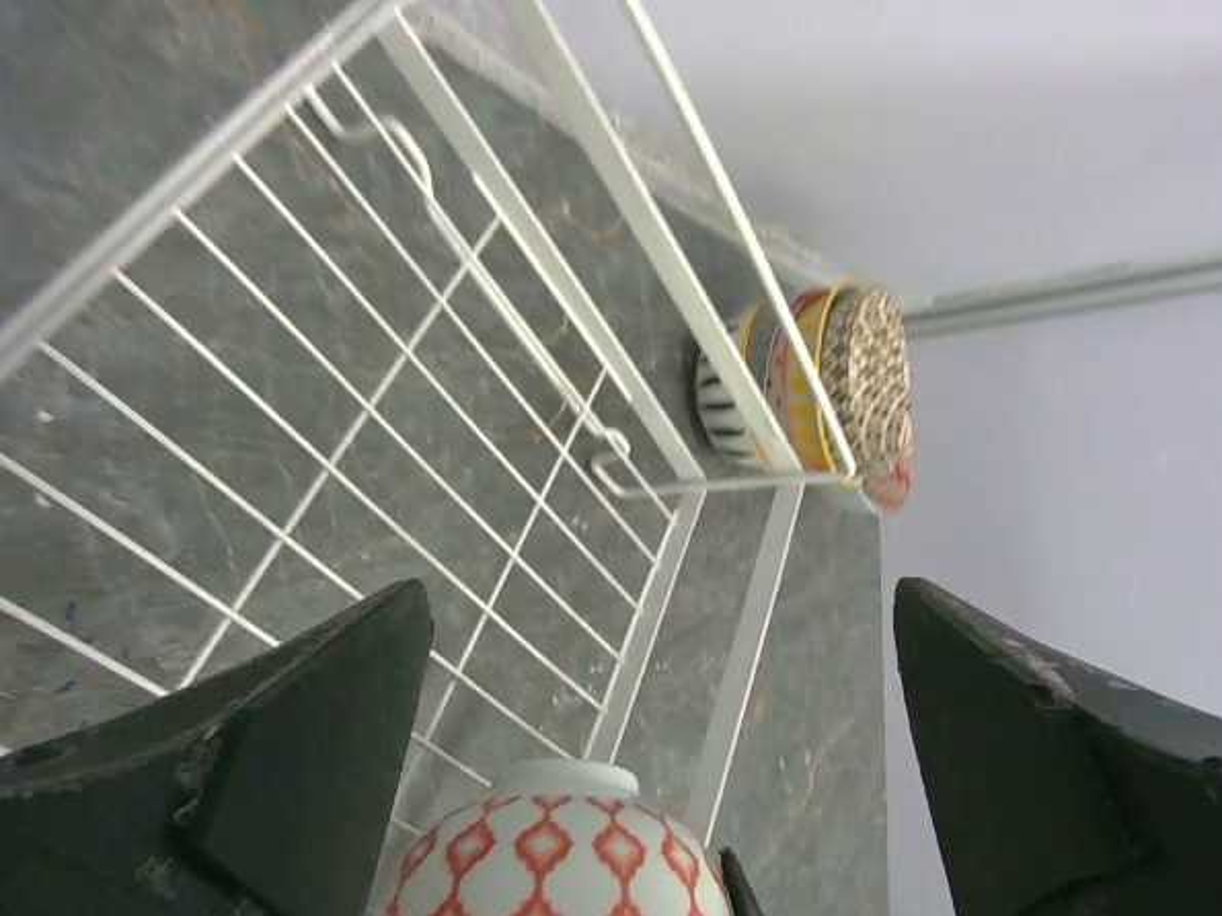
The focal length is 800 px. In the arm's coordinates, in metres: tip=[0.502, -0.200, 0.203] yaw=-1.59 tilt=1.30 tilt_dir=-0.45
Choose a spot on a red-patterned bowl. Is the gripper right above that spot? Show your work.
Red-patterned bowl: pixel (555, 882)
Spot straight below the gripper: (172, 616)
Error right in the image ≈ 0.040 m
Error up in the image ≈ -0.069 m
Image right, in the arm's axes = (cos(yaw), sin(yaw)) = (cos(-1.59), sin(-1.59)) = (-0.019, -1.000)
Image up, in the arm's axes = (-sin(yaw), cos(yaw)) = (1.000, -0.019)
Move = error right × image right + error up × image up = 0.040 × (-0.019, -1.000) + (-0.069) × (1.000, -0.019) = (-0.070, -0.039) m
Target = tip + move = (0.502, -0.200) + (-0.070, -0.039) = (0.432, -0.239) m
Distance to move = √((-0.070)² + (-0.039)²) = 0.080 m
Lined up (within 0.02 m)? 0.080 ≥ 0.02, so no
